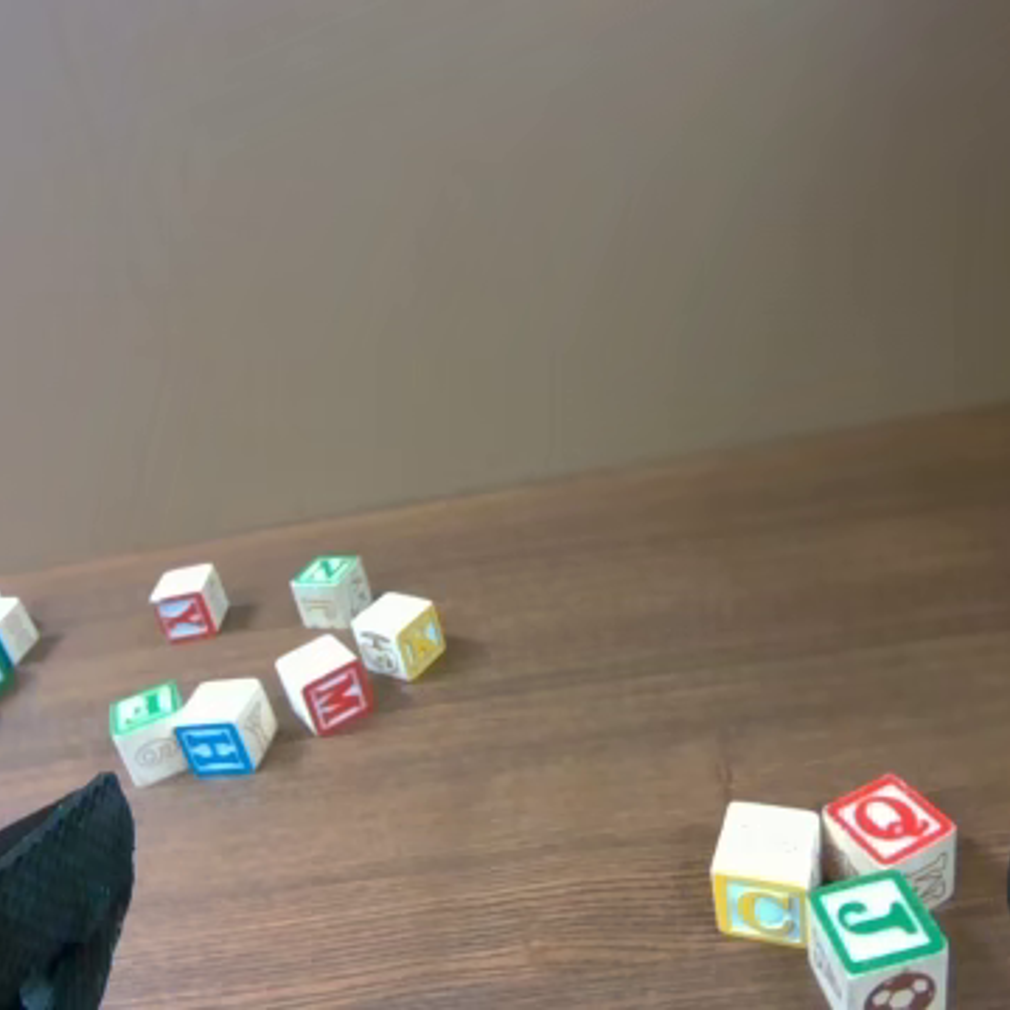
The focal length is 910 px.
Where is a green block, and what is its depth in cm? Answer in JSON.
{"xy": [147, 705], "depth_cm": 41.1}
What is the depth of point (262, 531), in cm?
63.6
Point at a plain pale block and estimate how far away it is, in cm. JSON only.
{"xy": [764, 859], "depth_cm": 28.0}
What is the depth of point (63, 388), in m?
0.59
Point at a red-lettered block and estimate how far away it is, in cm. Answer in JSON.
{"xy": [890, 831], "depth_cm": 28.2}
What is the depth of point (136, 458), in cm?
61.7
